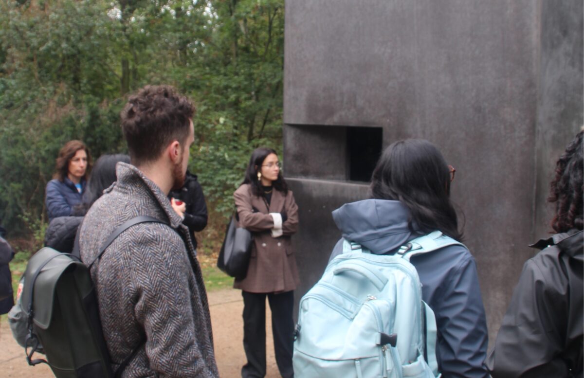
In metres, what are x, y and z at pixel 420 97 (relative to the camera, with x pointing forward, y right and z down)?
(5.04, 0.99, -0.71)

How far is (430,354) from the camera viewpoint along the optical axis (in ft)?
7.29

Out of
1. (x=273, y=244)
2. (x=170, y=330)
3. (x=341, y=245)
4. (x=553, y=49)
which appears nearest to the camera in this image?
(x=170, y=330)

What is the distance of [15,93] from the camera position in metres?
12.1

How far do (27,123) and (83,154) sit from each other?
6614 millimetres

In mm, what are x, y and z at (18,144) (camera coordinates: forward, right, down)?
(10992, -4595, -745)

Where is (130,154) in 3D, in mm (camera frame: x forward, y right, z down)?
(2148, -532, -114)

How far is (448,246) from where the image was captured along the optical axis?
237cm

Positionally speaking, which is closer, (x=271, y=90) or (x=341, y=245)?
(x=341, y=245)

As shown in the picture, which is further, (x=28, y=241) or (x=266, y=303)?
(x=28, y=241)

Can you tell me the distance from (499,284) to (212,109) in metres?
7.92

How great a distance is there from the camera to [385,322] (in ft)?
6.84

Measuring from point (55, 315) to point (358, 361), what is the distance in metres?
0.93

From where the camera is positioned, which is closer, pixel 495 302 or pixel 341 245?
pixel 341 245

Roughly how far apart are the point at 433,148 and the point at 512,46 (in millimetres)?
2349

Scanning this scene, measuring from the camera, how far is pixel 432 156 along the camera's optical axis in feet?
8.28

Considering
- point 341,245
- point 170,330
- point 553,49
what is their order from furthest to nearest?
point 553,49 > point 341,245 > point 170,330

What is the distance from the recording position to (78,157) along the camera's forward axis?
18.5 ft

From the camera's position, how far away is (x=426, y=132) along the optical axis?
5.01 m

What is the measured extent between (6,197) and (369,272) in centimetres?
1009

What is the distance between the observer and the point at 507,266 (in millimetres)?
4637

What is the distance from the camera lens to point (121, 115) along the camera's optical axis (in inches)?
86.6

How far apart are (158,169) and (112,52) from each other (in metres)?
12.0
